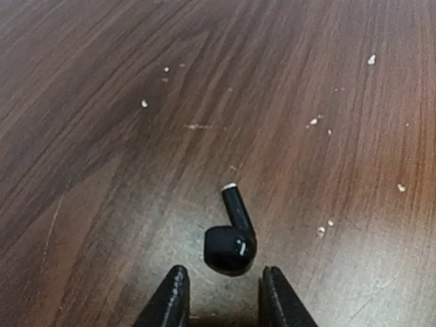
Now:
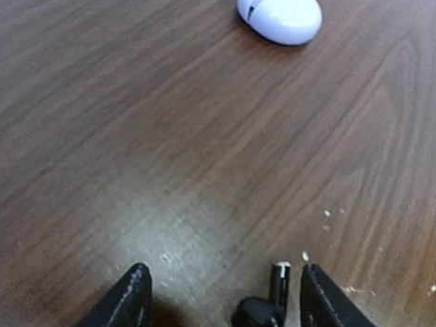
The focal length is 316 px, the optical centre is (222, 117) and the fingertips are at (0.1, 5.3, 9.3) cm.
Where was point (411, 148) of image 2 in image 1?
[267, 11]
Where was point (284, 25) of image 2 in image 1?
out of view
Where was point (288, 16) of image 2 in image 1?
out of view
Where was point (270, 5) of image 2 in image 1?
out of view
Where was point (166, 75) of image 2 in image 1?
[40, 17]
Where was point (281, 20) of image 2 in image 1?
out of view
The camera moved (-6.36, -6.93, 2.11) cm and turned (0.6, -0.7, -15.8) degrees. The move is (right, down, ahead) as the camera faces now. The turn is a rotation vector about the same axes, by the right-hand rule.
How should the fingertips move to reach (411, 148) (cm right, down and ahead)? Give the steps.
Match in image 1: (267, 11)
Lens distortion: too large to triangulate
Depth ≈ 15.9 cm
Right of the camera ≈ 10.8 cm
Down from the camera ≈ 1.8 cm
Offset = (right, down, depth) - fingertips = (10.8, 1.8, 15.9) - (0.1, 5.3, 9.3) = (10.7, -3.5, 6.6) cm
Between the fingers? no
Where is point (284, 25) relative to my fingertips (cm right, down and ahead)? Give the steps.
Match in image 1: out of view, so can't triangulate
Depth ≈ 16.5 cm
Right of the camera ≈ 3.4 cm
Down from the camera ≈ -5.0 cm
Offset = (right, down, depth) - fingertips = (3.4, -5.0, 16.5) - (0.1, 5.3, 9.3) = (3.3, -10.3, 7.2) cm
Between the fingers? no
